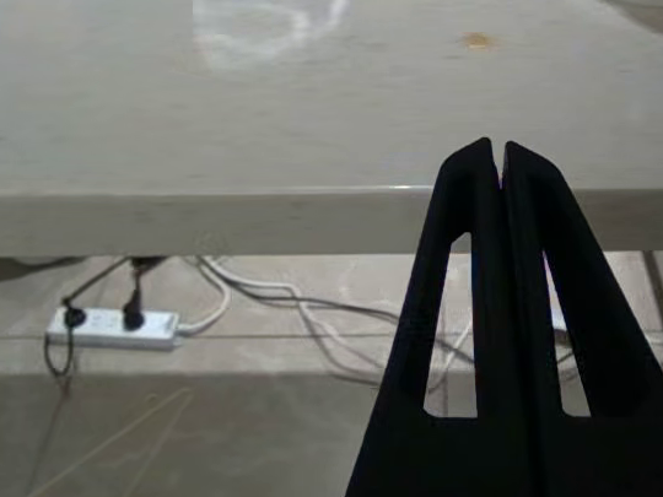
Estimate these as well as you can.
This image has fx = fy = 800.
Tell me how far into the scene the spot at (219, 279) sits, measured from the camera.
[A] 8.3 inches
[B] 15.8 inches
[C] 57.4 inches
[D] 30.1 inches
C
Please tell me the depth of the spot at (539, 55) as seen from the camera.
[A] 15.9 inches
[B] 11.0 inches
A
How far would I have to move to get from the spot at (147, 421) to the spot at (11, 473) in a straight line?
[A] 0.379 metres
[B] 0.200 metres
B
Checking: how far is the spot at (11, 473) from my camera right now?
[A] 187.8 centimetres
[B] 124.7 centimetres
B
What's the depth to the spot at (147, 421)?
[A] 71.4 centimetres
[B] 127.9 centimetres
B
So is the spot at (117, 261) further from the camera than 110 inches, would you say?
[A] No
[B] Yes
A
